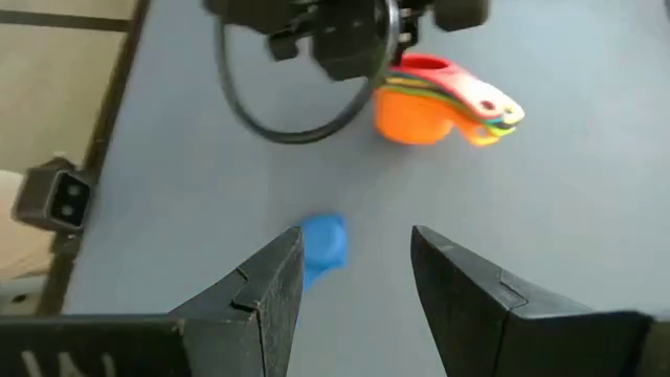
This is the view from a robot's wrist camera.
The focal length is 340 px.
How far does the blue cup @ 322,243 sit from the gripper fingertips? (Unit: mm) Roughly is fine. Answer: The blue cup @ 322,243 lies roughly 208 millimeters from the fingertips.
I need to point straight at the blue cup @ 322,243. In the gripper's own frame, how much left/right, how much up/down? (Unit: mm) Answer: The sideways and vertical offset from the gripper's axis to the blue cup @ 322,243 is 20 millimeters left and 101 millimeters down.
